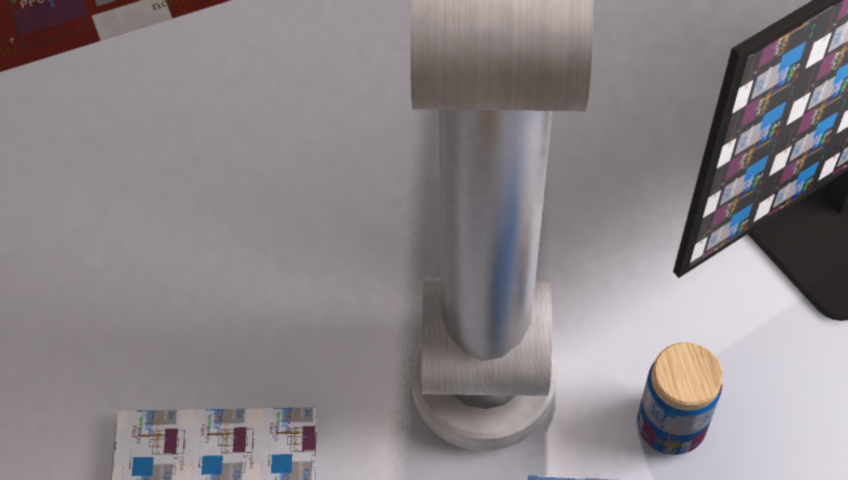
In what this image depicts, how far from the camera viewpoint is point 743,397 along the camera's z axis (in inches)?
54.58

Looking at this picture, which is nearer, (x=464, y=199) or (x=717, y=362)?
(x=464, y=199)

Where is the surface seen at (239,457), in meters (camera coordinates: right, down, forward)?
(-0.164, 0.193, 1.348)

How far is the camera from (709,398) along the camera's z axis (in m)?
1.267

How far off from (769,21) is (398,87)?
398 mm

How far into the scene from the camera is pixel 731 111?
1.091 meters

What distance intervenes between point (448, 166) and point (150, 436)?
46.9 cm

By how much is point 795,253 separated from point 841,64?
0.336m

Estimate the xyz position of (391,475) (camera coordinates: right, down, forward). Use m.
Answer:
(-0.029, 0.210, 1.353)

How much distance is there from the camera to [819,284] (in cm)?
143.2

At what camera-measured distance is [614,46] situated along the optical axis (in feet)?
5.209

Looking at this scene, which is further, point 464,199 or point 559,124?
point 559,124

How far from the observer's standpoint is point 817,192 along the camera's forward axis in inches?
58.39

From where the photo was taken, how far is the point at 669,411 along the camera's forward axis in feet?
4.204

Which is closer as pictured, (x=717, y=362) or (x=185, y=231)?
(x=717, y=362)

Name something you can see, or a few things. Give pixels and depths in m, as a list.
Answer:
- jar (679,398): 1.266 m

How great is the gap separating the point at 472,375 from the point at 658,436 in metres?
0.186

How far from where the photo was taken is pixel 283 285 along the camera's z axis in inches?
57.14
